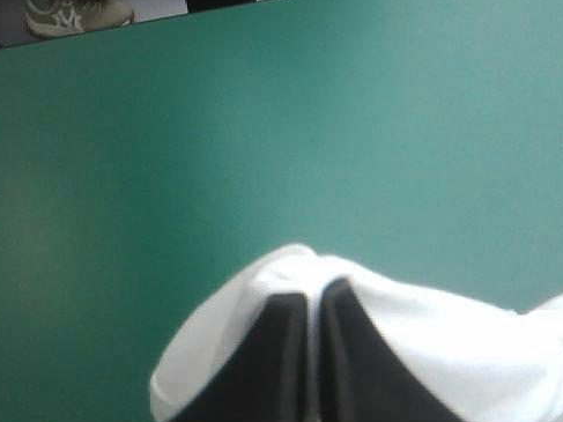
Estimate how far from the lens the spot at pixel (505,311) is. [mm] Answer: 411
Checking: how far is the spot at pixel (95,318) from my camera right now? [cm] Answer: 43.4
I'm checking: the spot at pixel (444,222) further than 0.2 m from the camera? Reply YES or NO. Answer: YES.
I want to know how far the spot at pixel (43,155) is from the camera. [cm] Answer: 49.5
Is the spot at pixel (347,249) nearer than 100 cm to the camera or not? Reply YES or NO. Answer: YES.
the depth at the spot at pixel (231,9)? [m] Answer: 0.548
